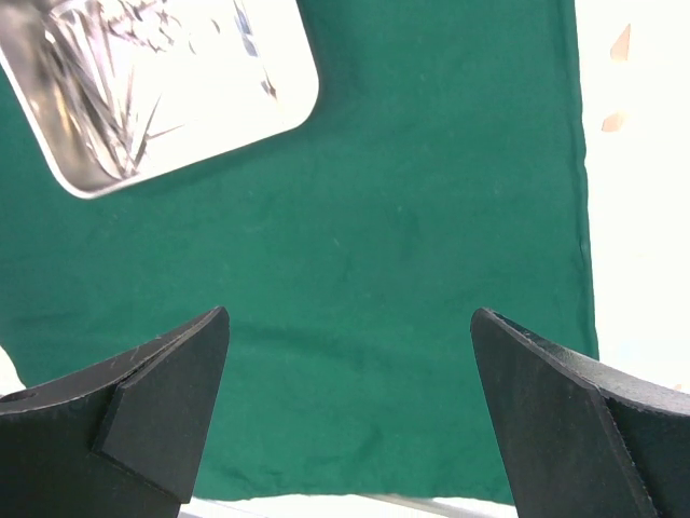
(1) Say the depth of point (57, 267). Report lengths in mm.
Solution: 428 millimetres
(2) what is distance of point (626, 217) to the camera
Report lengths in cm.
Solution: 29.3 centimetres
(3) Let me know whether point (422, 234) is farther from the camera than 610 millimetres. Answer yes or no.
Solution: no
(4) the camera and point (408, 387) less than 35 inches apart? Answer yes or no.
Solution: yes
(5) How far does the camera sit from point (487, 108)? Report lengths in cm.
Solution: 29.0 centimetres
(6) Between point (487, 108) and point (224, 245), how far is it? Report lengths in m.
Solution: 0.239 metres
